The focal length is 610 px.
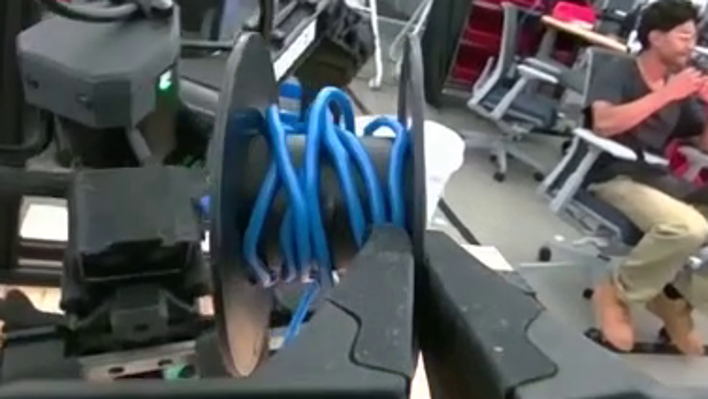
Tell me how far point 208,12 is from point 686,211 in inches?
90.86

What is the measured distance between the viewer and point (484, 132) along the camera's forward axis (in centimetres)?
410.8

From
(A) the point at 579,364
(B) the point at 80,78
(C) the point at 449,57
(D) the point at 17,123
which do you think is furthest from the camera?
(C) the point at 449,57

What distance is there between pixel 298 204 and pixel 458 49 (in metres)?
4.67

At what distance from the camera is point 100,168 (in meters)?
0.29

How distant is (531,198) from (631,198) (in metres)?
1.47

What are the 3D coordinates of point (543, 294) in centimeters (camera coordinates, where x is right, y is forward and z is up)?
(80.2, 261.6, -39.7)

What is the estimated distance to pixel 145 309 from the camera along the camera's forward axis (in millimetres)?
265

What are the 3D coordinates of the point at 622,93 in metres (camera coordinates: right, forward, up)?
(1.042, 2.327, 0.415)

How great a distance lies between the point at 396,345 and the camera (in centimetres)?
6.6

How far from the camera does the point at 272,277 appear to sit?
0.12m

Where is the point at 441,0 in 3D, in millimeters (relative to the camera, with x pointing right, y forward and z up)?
(694, 4712, 1580)

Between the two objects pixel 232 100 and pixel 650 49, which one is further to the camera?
pixel 650 49

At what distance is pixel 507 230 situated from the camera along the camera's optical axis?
313.8 centimetres

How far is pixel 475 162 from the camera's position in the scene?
3946 mm

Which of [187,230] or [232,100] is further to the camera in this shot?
[187,230]

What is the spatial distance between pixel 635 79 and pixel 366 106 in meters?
2.39

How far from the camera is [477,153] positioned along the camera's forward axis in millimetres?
4094

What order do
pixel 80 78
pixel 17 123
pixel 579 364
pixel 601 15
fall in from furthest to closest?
1. pixel 601 15
2. pixel 17 123
3. pixel 80 78
4. pixel 579 364

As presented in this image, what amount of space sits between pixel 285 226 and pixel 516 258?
288.4 cm

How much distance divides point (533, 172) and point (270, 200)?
4067 mm

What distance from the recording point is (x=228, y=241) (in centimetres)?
11.2

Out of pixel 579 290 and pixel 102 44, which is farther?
pixel 579 290
